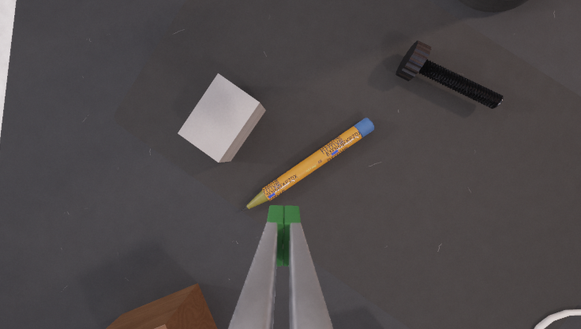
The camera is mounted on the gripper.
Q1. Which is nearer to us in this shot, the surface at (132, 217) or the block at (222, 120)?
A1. block at (222, 120)

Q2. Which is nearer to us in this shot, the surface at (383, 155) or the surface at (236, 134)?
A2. surface at (236, 134)

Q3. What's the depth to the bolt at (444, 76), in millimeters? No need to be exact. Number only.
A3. 202

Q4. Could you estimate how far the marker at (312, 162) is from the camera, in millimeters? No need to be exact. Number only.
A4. 214

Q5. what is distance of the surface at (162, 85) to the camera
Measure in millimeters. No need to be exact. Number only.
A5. 229

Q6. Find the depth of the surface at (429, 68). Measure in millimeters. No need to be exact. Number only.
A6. 202

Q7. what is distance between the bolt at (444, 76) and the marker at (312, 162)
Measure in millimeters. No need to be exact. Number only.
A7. 123

